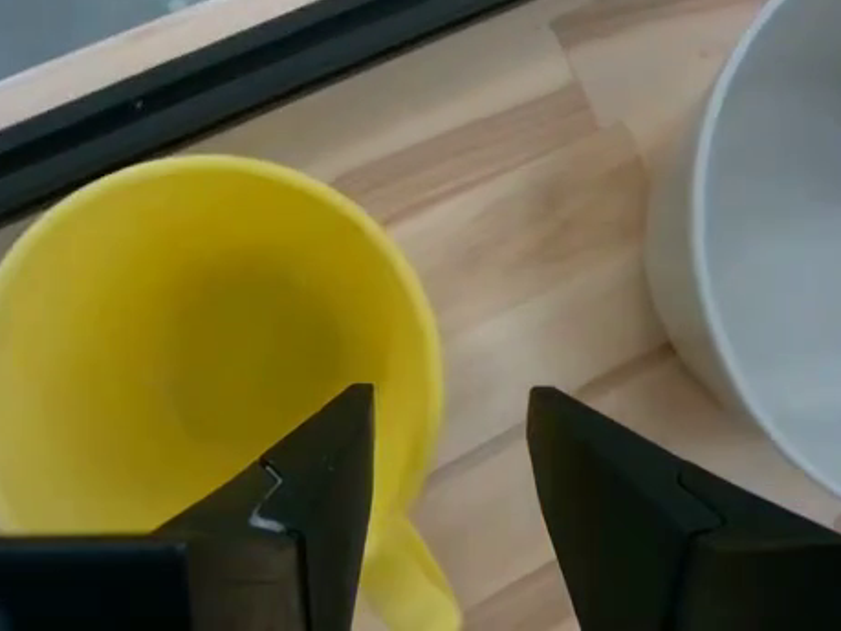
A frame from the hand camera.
Query: Estimate how far the yellow mug sits to the left or right of the gripper tips.
Result: 8.5 cm to the left, roughly.
Query: Estimate how far the cup located at [816, 206] sits to the left or right of the gripper tips.
Result: 14.6 cm to the right, roughly.
Query: How far to go forward till I'm level with the cup located at [816, 206]?
Result: 12.5 cm or so.
Query: how far do the fingers have to go forward to get to the yellow mug
Result: That'd be 5.4 cm.
